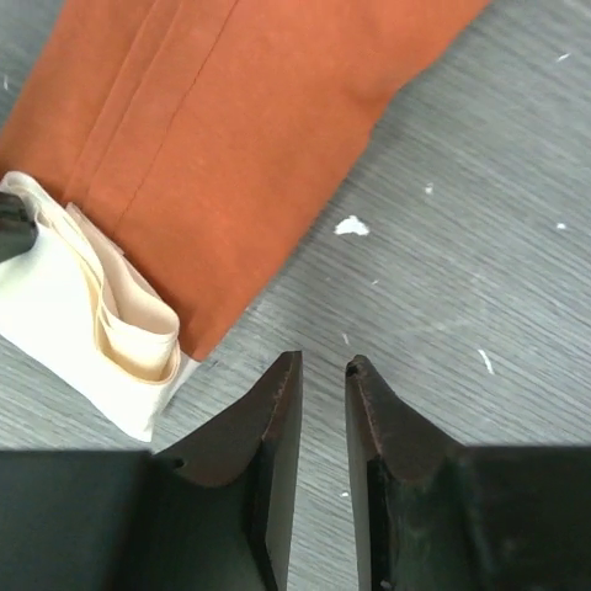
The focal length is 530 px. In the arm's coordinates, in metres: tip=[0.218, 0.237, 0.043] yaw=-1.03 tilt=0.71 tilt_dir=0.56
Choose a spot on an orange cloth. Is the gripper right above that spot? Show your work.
Orange cloth: pixel (201, 105)
Where the gripper would land: (323, 339)
Offset right in the image ≈ -0.034 m
Offset up in the image ≈ 0.073 m
Image right, in the arm's axes = (cos(yaw), sin(yaw)) = (cos(-1.03), sin(-1.03)) = (0.515, -0.857)
Image up, in the arm's axes = (-sin(yaw), cos(yaw)) = (0.857, 0.515)
Move = offset right × image right + offset up × image up = -0.034 × (0.515, -0.857) + 0.073 × (0.857, 0.515) = (0.045, 0.067) m
Target = tip + move = (0.218, 0.237) + (0.045, 0.067) = (0.263, 0.304) m
Distance to move = √(0.045² + 0.067²) = 0.081 m
Lined up (within 0.02 m)? 0.081 ≥ 0.02, so no
